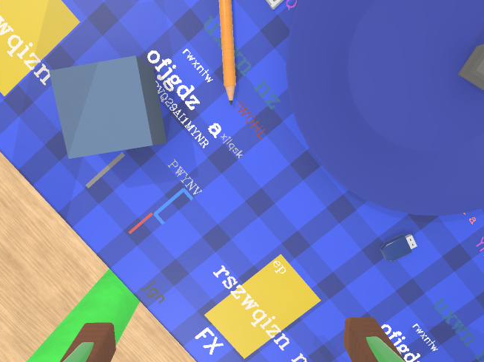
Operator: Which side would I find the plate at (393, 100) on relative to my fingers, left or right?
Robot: right
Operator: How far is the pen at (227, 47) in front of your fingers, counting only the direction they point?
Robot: 236 mm
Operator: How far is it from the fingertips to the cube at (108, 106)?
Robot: 212 mm
